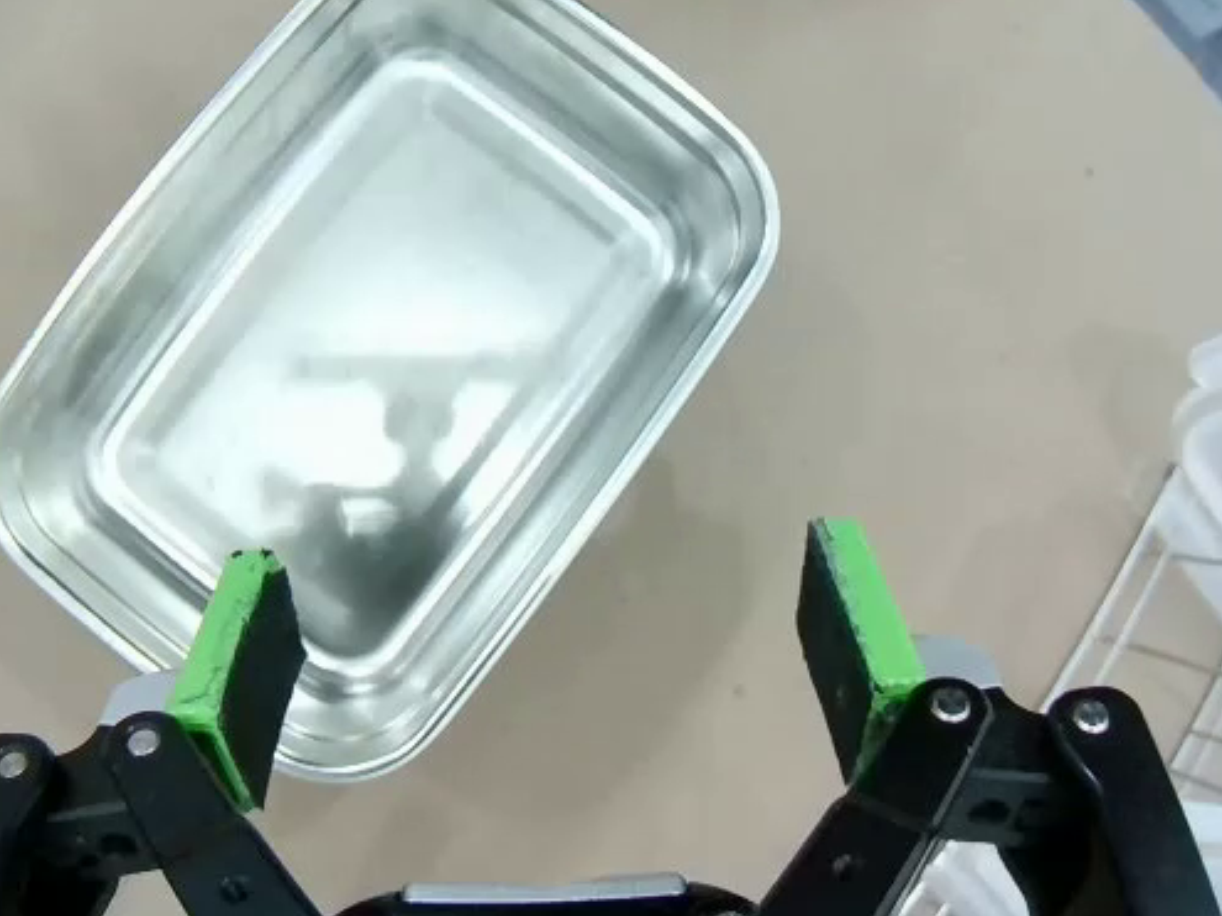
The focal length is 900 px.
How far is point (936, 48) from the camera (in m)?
0.283
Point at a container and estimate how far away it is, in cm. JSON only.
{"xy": [408, 304], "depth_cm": 25.0}
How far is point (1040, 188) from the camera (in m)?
0.285
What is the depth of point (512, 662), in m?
0.247
